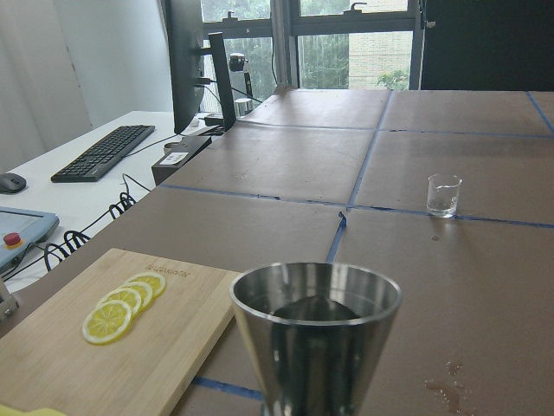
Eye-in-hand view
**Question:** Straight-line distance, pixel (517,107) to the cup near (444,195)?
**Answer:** The distance is about 25.6 inches.

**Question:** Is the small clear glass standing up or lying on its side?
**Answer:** The small clear glass is standing upright.

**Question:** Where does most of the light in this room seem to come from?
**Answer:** Daylight through the windows

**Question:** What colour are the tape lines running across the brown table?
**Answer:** The tape lines are blue.

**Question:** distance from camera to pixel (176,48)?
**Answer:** 36.4 inches, roughly.

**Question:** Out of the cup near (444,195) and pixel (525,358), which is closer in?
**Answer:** Pixel (525,358) sits closer.

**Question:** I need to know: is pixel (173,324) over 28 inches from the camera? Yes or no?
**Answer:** no

